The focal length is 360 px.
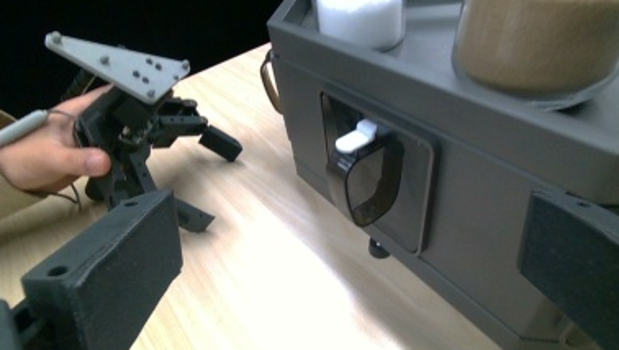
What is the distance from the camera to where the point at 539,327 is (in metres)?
0.143

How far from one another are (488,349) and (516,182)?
0.291 feet

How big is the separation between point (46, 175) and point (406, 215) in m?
0.231

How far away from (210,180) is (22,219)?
0.149 m

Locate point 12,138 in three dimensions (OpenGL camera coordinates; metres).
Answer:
(-0.193, 0.024, -0.233)

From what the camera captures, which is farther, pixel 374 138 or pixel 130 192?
pixel 130 192

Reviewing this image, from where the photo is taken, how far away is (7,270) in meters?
0.242

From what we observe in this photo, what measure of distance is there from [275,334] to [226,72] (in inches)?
14.23

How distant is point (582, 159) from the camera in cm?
10.3

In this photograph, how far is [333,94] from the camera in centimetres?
18.6

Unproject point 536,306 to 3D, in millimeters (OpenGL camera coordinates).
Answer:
(89, -52, -137)

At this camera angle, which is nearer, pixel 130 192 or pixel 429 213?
pixel 429 213

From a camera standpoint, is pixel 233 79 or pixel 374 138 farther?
pixel 233 79

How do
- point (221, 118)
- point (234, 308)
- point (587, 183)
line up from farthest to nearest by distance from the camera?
point (221, 118) → point (234, 308) → point (587, 183)

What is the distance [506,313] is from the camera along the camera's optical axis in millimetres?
152

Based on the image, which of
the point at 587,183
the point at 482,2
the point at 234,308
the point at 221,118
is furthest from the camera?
the point at 221,118

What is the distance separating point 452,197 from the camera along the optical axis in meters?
0.151

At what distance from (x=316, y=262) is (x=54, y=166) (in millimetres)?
178

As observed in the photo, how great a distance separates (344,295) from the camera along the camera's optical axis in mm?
193

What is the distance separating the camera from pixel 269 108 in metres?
0.370

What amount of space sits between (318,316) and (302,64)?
0.453 feet

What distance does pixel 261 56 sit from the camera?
0.488 metres

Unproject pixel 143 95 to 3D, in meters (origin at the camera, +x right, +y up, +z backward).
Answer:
(-0.105, 0.050, -0.227)
